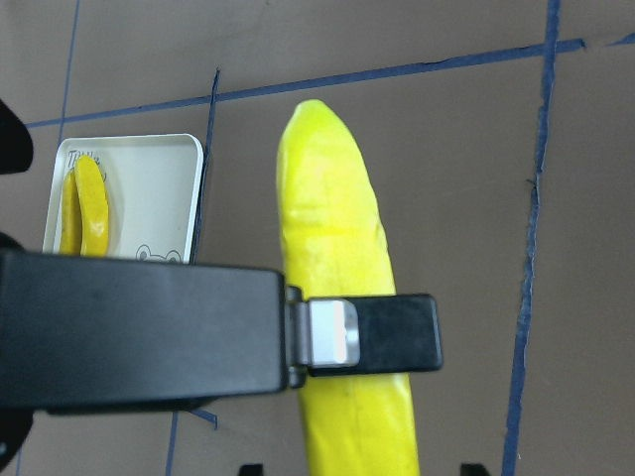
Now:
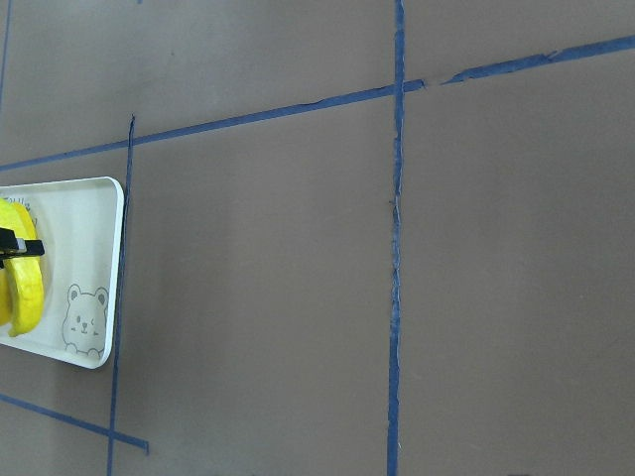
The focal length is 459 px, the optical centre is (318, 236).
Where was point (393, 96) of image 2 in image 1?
[541, 57]
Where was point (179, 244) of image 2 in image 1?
[263, 211]
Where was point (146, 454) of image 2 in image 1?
[214, 428]
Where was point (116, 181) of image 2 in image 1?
[196, 139]
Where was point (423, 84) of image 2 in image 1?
[583, 45]
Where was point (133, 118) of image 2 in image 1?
[217, 72]
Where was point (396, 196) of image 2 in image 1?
[537, 174]
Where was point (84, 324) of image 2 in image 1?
hidden
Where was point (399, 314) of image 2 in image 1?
[529, 310]
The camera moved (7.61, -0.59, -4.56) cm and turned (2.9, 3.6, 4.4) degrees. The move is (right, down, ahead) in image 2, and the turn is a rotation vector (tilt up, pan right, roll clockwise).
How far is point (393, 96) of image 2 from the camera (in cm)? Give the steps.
Match in image 1: (541, 57)
Lens distortion: small
Corrected for the turn = (541, 57) rotated by (-2.9, -3.6, -4.4) degrees = (490, 73)
Disparity in x = 490 - 393 = 97 px
Pixels from centre = 490 - 318 = 172 px
Depth = (focal length × move right - pixels from centre × move ahead) / disparity = (459 × 7.61 - 172 × (-4.56)) / 97 = (3492.99 - (-784.32)) / 97 = 4277.31 / 97 = 44.1 cm
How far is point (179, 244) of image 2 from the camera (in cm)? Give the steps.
Match in image 1: (263, 211)
Lens distortion: small
Corrected for the turn = (263, 211) rotated by (-2.9, -3.6, -4.4) degrees = (233, 240)
Disparity in x = 233 - 179 = 54 px
Pixels from centre = 233 - 318 = -85 px
Depth = (focal length × move right - pixels from centre × move ahead) / disparity = (459 × 7.61 - (-85) × (-4.56)) / 54 = (3492.99 - 387.6) / 54 = 3105.39 / 54 = 57.5 cm
